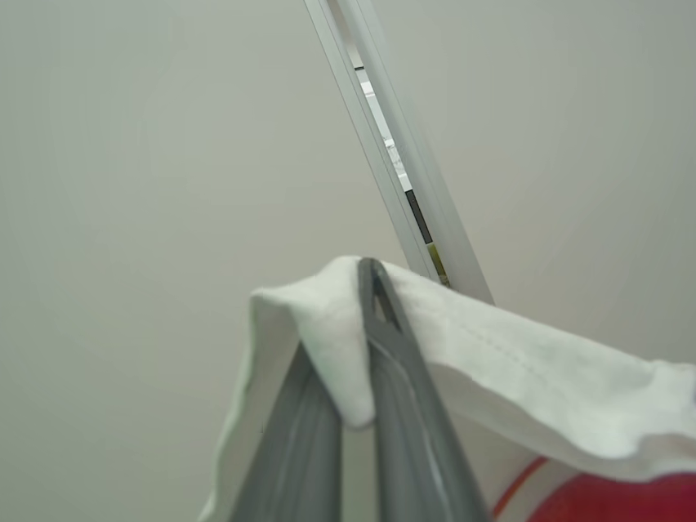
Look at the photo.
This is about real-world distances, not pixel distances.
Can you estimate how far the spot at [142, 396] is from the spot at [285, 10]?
17.7 inches

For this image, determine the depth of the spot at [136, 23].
17.3 inches

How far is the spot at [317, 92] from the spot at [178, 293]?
10.6 inches

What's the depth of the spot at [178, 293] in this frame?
16.0 inches

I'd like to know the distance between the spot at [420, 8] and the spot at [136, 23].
12.7 inches

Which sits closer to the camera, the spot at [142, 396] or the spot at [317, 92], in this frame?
the spot at [142, 396]

